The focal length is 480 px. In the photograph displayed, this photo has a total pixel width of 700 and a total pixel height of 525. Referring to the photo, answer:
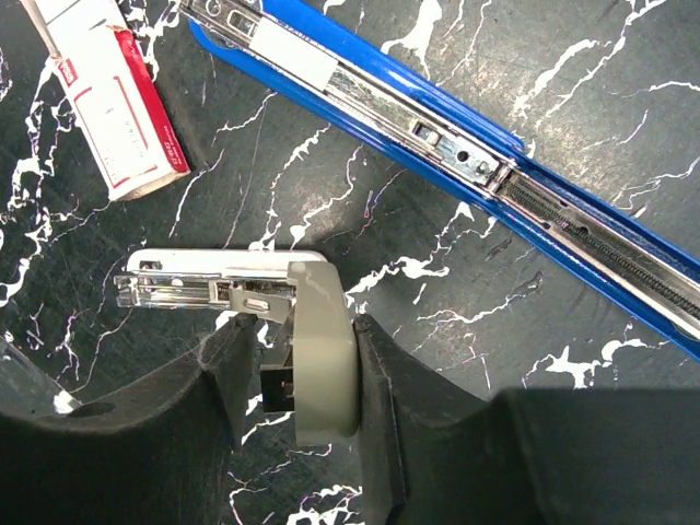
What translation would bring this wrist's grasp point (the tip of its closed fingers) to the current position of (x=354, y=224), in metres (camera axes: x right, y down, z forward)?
(0.018, -0.036, 0.070)

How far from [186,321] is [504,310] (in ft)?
0.53

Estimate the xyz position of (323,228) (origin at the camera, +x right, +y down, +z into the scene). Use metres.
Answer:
(-0.013, -0.016, 0.221)

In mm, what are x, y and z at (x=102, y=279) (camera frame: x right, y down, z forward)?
(-135, 9, 251)

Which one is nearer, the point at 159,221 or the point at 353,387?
the point at 353,387

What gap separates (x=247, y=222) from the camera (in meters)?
0.23

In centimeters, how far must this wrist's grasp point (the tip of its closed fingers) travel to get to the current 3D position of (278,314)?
3.9

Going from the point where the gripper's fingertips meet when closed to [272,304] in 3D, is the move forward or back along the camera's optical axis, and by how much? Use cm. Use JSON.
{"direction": "forward", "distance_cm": 3.6}

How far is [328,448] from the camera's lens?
0.26 m

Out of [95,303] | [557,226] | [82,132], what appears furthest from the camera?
[95,303]

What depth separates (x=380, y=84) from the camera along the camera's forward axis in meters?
0.17

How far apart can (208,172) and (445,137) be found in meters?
0.11

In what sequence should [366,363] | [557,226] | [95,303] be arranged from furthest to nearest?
[95,303], [557,226], [366,363]

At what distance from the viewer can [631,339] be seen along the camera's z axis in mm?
211

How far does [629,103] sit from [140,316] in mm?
248

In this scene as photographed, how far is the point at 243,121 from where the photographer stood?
0.21 meters

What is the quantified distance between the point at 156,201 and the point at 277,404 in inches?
6.13

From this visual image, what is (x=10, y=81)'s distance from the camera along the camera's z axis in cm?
22.8

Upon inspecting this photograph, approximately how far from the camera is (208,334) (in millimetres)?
248

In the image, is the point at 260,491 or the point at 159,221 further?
the point at 260,491

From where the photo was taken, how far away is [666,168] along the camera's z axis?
191 mm

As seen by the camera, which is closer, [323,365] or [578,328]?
[323,365]

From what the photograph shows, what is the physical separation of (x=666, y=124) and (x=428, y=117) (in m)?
0.09

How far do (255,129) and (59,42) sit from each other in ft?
0.32

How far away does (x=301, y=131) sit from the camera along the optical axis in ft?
0.69

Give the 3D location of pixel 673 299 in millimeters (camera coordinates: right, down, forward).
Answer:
(95, 11, 144)

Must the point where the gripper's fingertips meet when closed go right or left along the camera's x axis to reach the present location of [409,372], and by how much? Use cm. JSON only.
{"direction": "right", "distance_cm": 2.8}
